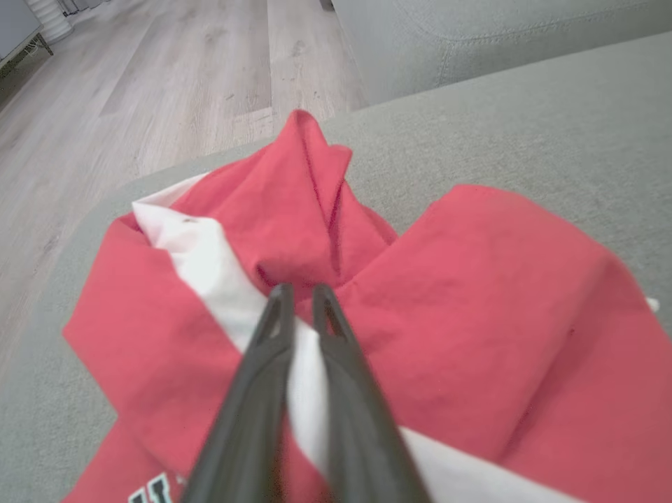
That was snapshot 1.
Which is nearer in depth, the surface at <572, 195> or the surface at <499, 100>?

the surface at <572, 195>

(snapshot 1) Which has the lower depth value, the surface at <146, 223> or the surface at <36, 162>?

the surface at <146, 223>

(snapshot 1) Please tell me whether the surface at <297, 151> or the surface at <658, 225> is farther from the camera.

the surface at <658, 225>

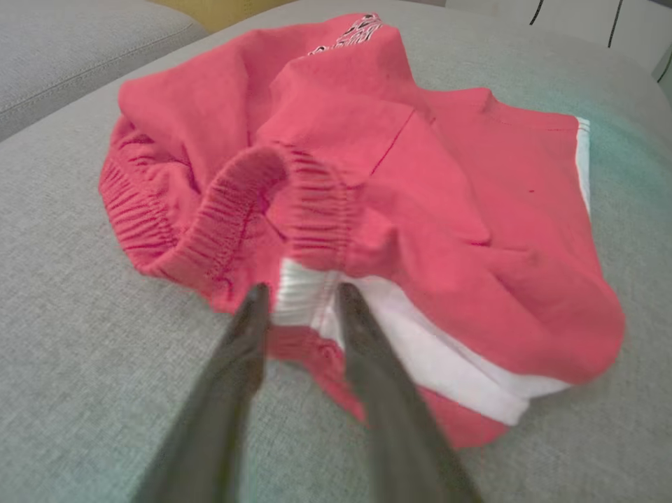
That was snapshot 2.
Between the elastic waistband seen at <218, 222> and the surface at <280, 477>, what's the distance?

8.4 centimetres

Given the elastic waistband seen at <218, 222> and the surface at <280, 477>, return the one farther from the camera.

the elastic waistband seen at <218, 222>

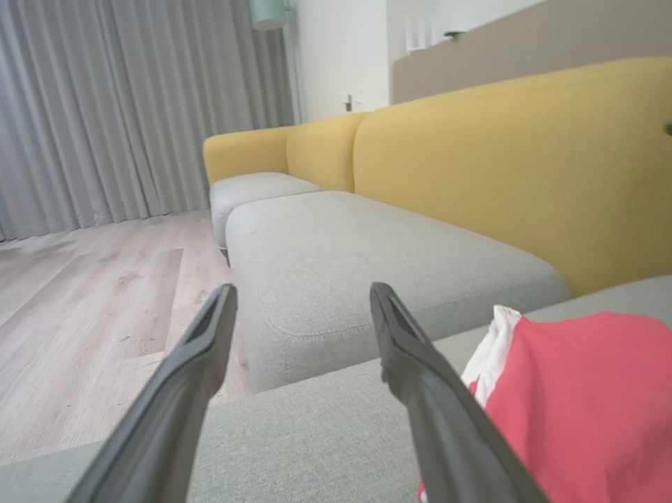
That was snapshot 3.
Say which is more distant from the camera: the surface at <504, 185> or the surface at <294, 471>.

the surface at <504, 185>

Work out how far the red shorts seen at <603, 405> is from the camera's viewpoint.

21.8 centimetres

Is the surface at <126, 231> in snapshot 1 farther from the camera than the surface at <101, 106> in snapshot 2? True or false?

false

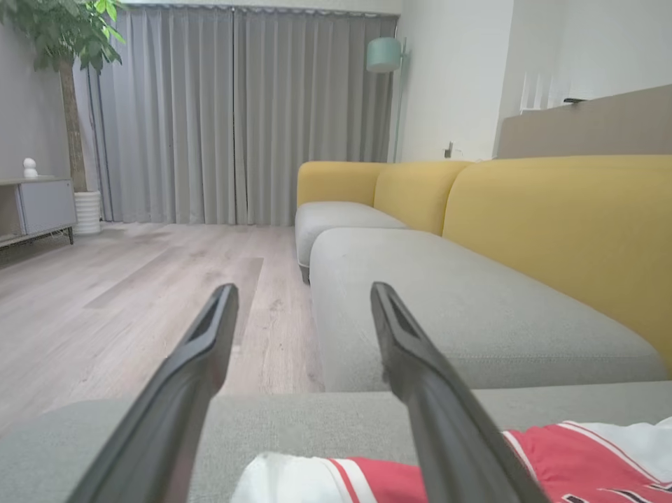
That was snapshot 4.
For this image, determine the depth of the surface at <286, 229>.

332.3 centimetres

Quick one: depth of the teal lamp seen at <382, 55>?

286.8 centimetres

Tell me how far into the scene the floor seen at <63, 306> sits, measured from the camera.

132.6 centimetres

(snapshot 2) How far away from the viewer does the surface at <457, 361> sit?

10.9 centimetres

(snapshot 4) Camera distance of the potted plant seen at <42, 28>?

212.7 centimetres

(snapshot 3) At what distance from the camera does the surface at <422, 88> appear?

152.2 centimetres

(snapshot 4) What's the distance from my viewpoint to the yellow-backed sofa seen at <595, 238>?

83.5 centimetres

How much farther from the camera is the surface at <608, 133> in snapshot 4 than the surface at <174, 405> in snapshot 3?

112.3 centimetres

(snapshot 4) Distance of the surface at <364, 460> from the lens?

21.9 centimetres

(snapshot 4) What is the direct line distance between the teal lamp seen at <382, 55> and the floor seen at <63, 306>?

284.3 centimetres

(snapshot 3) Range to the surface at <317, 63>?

256.0 centimetres

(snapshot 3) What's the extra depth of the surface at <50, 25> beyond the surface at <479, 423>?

245.5 centimetres

